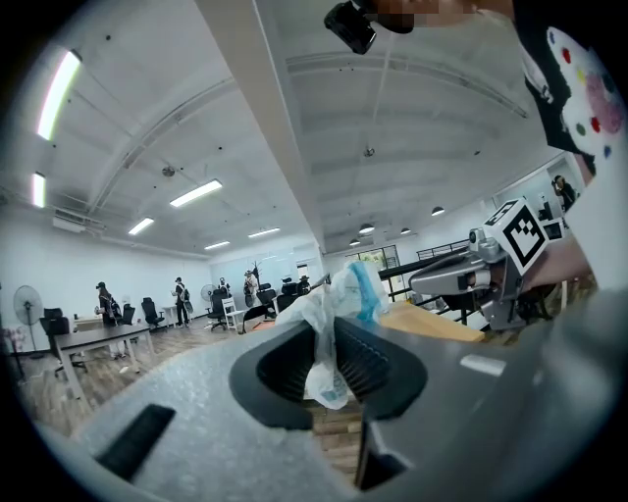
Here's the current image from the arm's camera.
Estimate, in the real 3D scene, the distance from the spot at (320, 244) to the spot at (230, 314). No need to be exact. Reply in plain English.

Close to 3.8 m.

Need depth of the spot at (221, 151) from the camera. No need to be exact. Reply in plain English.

It's roughly 2.3 m from the lens.

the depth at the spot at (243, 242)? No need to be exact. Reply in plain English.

It's roughly 6.2 m from the lens.

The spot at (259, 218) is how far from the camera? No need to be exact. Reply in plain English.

Approximately 5.7 m.

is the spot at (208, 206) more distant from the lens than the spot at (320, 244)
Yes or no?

no

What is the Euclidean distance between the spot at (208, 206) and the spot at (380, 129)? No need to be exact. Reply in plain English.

Straight line: 5.2 m.

